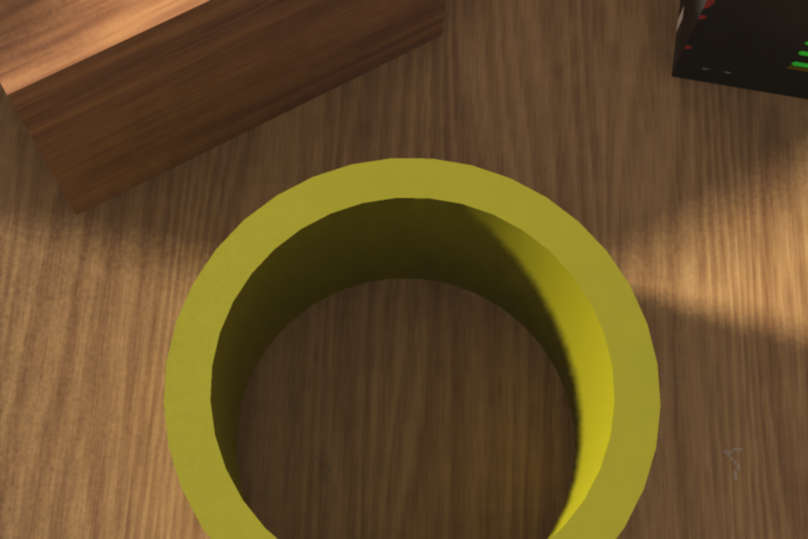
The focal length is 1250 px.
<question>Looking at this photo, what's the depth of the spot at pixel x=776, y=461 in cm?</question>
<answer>The camera is 28.2 cm from the spot at pixel x=776, y=461.</answer>
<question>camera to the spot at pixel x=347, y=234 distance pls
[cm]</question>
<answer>Around 26.1 cm.</answer>
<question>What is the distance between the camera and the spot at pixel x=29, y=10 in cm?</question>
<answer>24.7 cm.</answer>
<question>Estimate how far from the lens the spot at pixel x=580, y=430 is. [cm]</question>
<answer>Around 27.4 cm.</answer>
